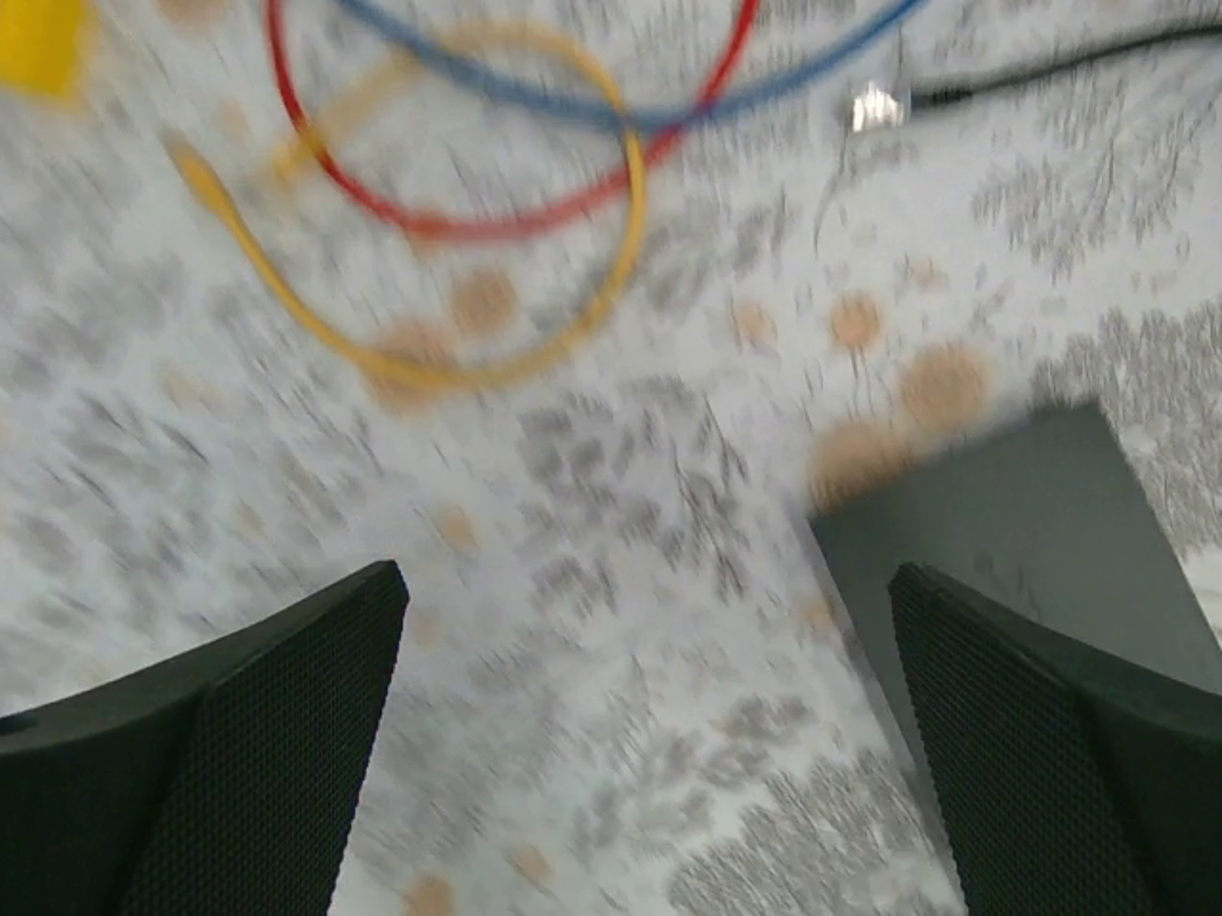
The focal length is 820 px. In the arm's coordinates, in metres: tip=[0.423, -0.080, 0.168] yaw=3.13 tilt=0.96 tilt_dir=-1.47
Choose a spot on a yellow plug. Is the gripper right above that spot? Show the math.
Yellow plug: at (48, 65)
Spot straight below the gripper: (728, 551)
Gap right in the image ≈ -0.291 m
Gap up in the image ≈ 0.209 m
Image right, in the arm's axes = (cos(yaw), sin(yaw)) = (cos(3.13), sin(3.13)) = (-1.000, 0.012)
Image up, in the arm's axes = (-sin(yaw), cos(yaw)) = (-0.012, -1.000)
Move = gap right × image right + gap up × image up = -0.291 × (-1.000, 0.012) + 0.209 × (-0.012, -1.000) = (0.288, -0.212) m
Target = tip + move = (0.423, -0.080) + (0.288, -0.212) = (0.711, -0.292) m
Distance to move = √(0.288² + (-0.212)²) = 0.358 m
Lined up (within 0.02 m)? 0.358 ≥ 0.02, so no
